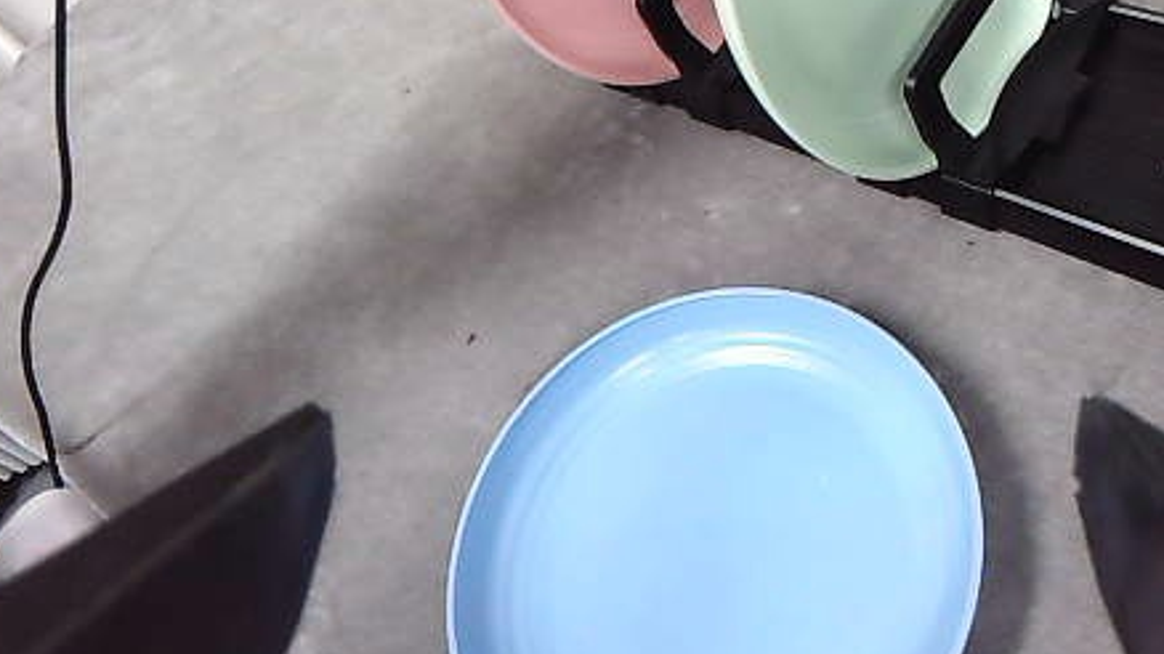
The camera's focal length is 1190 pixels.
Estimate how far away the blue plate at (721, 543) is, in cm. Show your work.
Actual size: about 19.1 cm
Edge pixels: (455, 542), (981, 542)
Apparent size = 981 - 455 = 526 px
Distance from the camera = focal length * actual size / apparent size = 1190 * 19.1 / 526 = 43.2 cm
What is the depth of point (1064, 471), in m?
0.420
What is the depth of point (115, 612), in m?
0.085
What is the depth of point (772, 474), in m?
0.446
